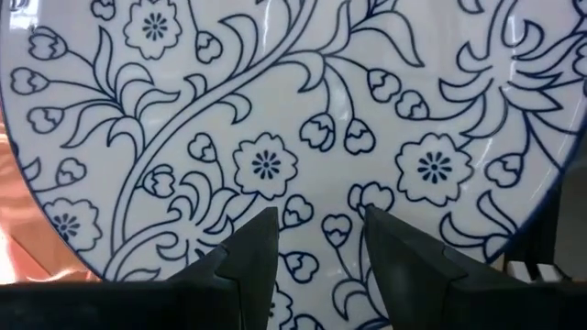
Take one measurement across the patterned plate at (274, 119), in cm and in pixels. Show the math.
Actual size: about 20.3 cm
Opposite edges: (18, 165), (563, 165)
Size in the image = 563 - 18 = 545 px
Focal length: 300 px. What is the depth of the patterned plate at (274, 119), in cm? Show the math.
Depth = focal length * actual size / size in the image = 300 * 20.3 / 545 = 11.2 cm
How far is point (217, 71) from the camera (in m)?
0.117
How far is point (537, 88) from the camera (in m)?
0.096
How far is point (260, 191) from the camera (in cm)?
11.2
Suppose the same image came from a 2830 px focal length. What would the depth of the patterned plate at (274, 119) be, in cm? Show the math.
Depth = focal length * actual size / size in the image = 2830 * 20.3 / 545 = 105.4 cm
